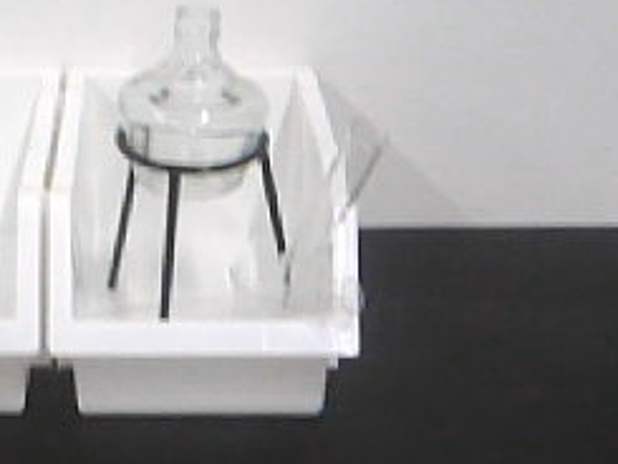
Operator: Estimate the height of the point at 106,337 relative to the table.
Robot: 59mm.
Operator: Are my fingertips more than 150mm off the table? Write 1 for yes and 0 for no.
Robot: 1.
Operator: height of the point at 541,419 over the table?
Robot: 0mm.
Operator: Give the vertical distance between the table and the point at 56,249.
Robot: 93mm.
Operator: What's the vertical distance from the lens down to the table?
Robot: 390mm.
